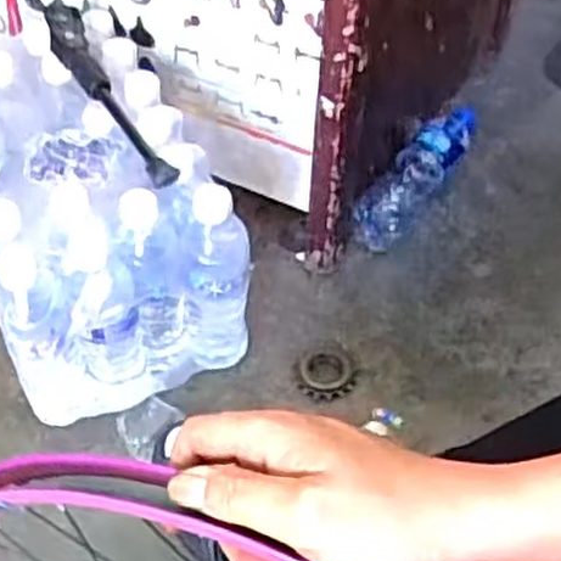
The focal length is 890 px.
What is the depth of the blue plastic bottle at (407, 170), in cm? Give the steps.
Endpoints: (472, 107), (360, 245)
Actual span ≈ 20.9 cm
Span in pixels = √((472 - 360)² + (245 - 107)²) = 178 px
Depth = focal length × actual span / span in pixels = 890 × 20.9 / 178 = 104.5 cm
